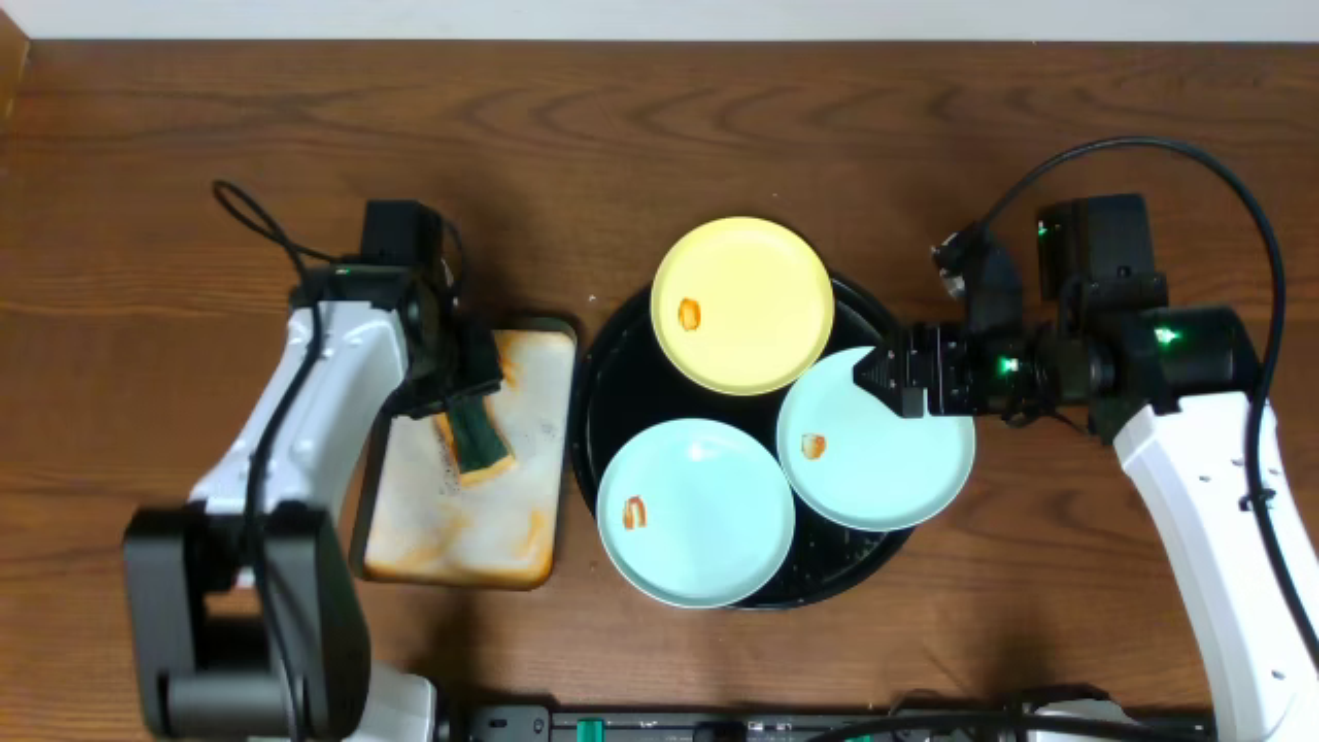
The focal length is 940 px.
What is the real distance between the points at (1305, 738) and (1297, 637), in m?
0.043
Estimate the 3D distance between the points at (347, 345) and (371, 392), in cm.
3.3
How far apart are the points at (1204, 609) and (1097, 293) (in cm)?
18.6
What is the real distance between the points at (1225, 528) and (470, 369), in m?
0.545
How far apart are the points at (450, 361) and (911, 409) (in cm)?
35.3
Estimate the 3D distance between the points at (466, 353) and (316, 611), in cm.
36.7
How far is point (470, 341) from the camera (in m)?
0.783
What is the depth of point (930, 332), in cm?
64.4
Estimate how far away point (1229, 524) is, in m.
0.444
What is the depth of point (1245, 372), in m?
0.480
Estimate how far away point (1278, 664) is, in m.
0.413
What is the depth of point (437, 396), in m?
0.777
